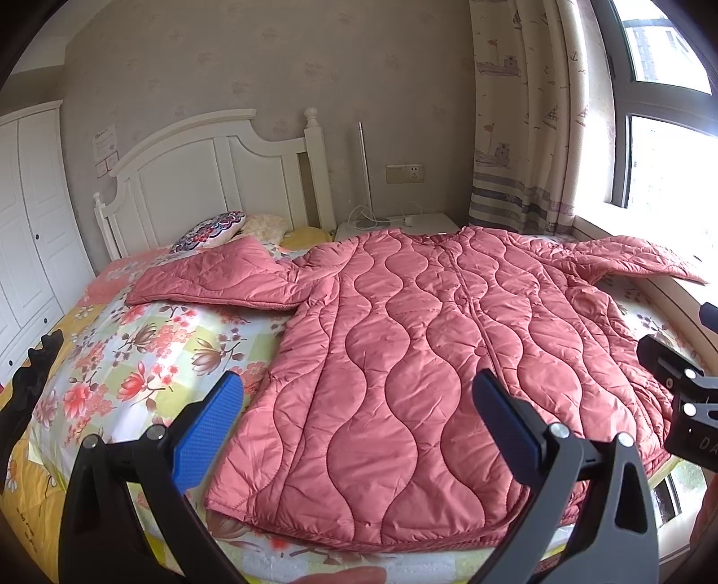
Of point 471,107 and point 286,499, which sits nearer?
point 286,499

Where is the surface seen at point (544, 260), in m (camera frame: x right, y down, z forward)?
(0.390, -0.074, 0.471)

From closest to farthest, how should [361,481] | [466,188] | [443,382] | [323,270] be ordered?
1. [361,481]
2. [443,382]
3. [323,270]
4. [466,188]

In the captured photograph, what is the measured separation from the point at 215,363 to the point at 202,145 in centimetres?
120.9

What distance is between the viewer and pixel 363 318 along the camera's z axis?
38.3 cm

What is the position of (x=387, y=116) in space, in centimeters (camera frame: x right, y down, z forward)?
(14.2, -83.6, 107.8)

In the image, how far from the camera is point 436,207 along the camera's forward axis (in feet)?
4.343

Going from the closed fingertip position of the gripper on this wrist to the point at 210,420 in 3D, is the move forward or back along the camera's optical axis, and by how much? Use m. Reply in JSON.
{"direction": "back", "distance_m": 0.053}

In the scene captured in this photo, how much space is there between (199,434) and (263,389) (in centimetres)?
24.1

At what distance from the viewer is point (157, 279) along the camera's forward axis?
1.561 ft

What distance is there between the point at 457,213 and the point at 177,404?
1.431m

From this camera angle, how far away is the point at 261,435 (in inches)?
9.41

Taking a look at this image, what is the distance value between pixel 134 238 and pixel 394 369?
1.633 metres

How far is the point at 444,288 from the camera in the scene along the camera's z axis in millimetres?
422

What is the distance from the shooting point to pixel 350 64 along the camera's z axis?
3.044 feet

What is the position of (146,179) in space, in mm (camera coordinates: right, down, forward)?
(-1118, -624, 1043)

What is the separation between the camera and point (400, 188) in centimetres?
127.1

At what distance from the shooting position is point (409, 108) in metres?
1.055

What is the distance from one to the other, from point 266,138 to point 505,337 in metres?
1.268

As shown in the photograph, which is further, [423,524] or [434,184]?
[434,184]

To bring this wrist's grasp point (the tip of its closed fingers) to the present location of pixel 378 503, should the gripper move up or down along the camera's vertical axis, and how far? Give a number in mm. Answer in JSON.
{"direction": "down", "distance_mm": 138}

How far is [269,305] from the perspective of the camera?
428 millimetres

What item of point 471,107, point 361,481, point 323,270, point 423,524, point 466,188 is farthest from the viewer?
point 466,188

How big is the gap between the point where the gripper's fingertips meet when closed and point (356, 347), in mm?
212

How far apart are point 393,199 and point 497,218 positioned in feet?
1.722

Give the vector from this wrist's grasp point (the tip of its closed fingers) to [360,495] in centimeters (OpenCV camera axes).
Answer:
(0.4, 13.5, 6.0)

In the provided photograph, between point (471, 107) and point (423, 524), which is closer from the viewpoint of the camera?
point (423, 524)
